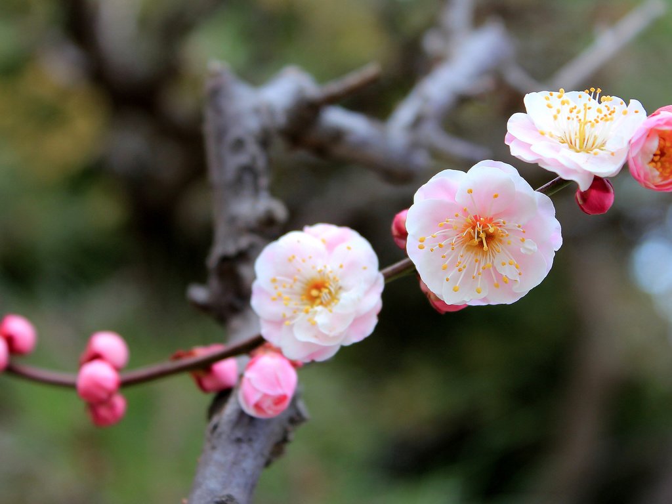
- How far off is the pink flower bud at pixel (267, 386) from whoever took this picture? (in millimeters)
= 162
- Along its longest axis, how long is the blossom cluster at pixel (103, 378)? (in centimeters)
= 1.9
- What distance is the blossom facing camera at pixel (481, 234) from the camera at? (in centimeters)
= 14.8
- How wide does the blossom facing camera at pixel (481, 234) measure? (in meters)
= 0.024
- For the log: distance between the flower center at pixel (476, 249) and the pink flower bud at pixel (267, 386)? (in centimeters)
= 4.3
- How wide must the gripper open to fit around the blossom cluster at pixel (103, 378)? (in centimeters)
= 0.8
